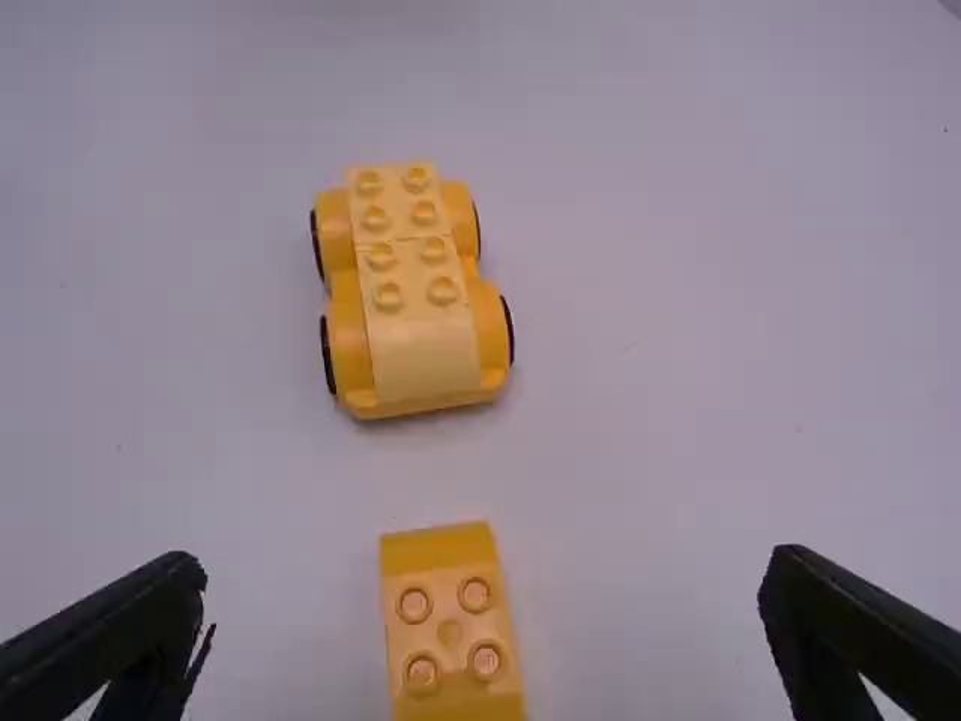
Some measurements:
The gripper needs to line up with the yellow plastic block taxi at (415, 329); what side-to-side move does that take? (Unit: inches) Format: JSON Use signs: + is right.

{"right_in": -0.8}

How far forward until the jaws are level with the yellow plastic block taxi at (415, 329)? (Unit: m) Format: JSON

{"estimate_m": 0.092}

